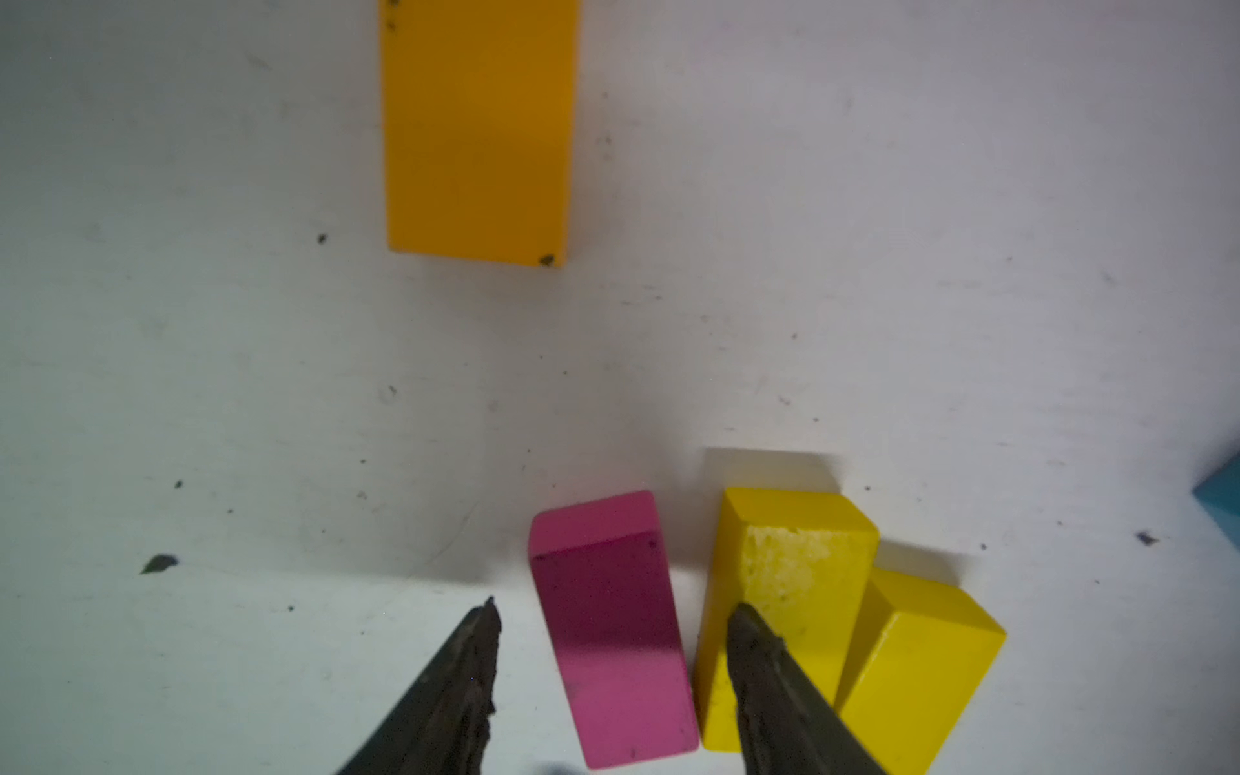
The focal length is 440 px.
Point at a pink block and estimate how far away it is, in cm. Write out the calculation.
Pixel: (596, 544)
Opposite edges: (553, 645), (675, 619)
Apparent size = sqrt((675 - 553)**2 + (645 - 619)**2) = 125 px
Physical size ~ 2.8 cm
Distance from the camera = focal length * physical size / apparent size = 440 * 2.8 / 125 = 9.9 cm
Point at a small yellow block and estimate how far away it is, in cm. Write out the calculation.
Pixel: (927, 641)
Opposite edges: (847, 660), (971, 695)
Apparent size = sqrt((971 - 847)**2 + (695 - 660)**2) = 129 px
Physical size ~ 3.1 cm
Distance from the camera = focal length * physical size / apparent size = 440 * 3.1 / 129 = 10.6 cm
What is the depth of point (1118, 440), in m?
0.101
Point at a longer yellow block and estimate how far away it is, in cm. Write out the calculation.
Pixel: (480, 60)
Opposite edges: (384, 132), (571, 132)
Apparent size = 571 - 384 = 187 px
Physical size ~ 2.9 cm
Distance from the camera = focal length * physical size / apparent size = 440 * 2.9 / 187 = 6.8 cm
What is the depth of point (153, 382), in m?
0.092
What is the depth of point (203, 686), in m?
0.115
